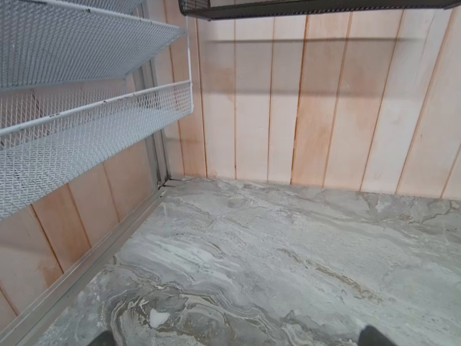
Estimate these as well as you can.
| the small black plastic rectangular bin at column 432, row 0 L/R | right |
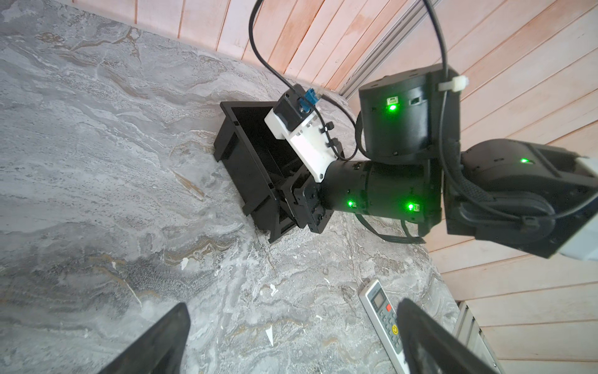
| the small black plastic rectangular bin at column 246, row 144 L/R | left |
